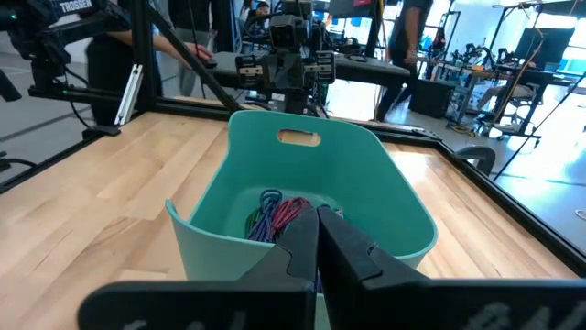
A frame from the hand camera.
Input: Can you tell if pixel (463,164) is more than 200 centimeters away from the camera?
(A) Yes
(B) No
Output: (B) No
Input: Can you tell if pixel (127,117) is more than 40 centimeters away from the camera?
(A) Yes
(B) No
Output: (A) Yes
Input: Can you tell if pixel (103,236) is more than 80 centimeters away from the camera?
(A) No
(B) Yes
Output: (A) No
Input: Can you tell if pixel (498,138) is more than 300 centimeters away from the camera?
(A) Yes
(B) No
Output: (A) Yes
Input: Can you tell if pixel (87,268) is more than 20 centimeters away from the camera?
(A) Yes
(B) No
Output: (A) Yes
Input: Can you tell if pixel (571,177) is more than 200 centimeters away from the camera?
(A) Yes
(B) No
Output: (A) Yes
